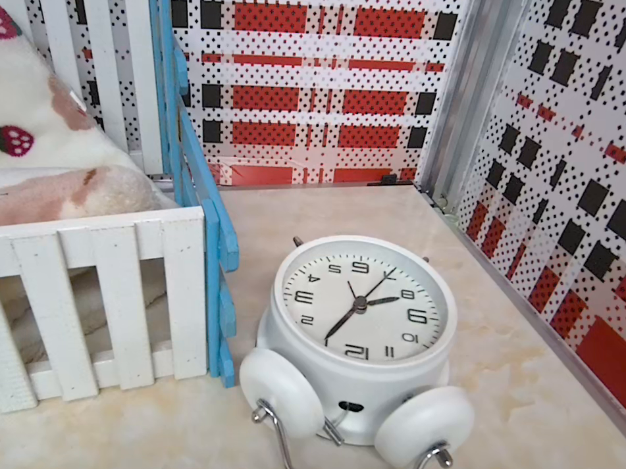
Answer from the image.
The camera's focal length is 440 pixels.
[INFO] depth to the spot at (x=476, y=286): 371 mm
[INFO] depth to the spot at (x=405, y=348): 237 mm
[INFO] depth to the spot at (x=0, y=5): 326 mm
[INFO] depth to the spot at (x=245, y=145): 490 mm
